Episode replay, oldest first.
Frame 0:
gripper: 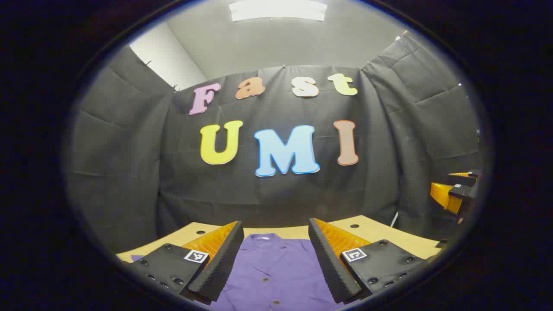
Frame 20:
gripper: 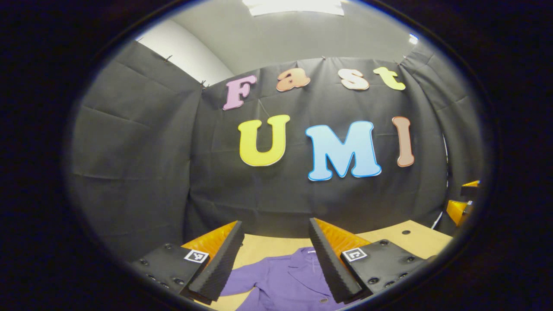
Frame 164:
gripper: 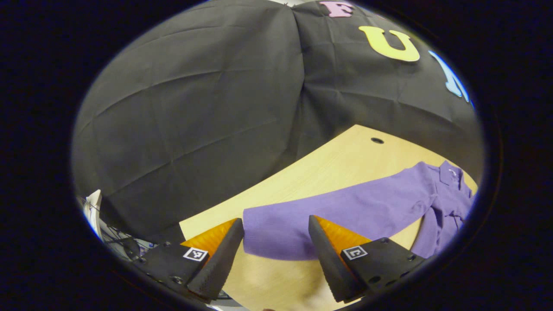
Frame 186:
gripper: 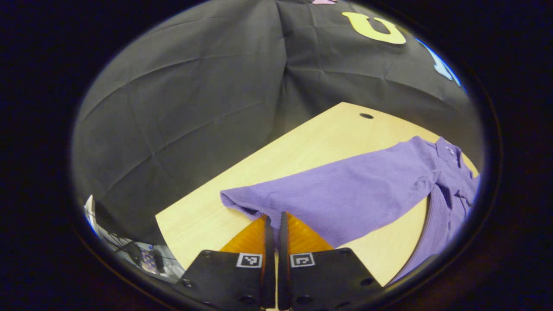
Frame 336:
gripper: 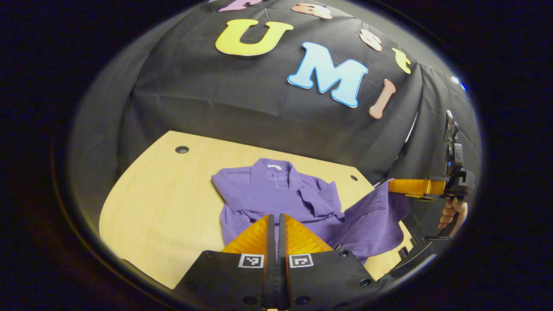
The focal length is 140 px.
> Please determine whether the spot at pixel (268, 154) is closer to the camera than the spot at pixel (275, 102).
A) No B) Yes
A
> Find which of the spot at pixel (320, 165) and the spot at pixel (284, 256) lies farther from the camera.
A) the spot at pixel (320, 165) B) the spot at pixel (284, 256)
A
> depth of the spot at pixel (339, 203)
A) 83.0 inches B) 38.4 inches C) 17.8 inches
C
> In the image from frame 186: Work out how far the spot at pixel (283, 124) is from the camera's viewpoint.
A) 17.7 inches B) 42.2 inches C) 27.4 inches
B
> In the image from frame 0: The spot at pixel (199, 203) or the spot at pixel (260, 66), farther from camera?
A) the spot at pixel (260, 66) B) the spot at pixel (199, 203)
A
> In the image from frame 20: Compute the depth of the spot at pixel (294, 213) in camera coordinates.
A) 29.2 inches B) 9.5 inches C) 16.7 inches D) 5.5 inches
A
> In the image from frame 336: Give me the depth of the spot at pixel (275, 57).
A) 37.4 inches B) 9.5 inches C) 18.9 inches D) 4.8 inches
C
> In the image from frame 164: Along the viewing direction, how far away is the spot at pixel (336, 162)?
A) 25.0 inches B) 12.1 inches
B
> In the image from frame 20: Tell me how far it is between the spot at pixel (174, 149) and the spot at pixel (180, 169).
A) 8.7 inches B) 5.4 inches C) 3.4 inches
A
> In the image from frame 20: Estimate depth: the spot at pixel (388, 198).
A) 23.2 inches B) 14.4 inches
A
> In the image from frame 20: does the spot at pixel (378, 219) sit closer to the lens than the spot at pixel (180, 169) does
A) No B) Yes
B
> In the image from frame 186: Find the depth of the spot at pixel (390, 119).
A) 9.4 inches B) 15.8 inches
B
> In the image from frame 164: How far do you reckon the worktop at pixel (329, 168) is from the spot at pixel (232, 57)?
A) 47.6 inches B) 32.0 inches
B
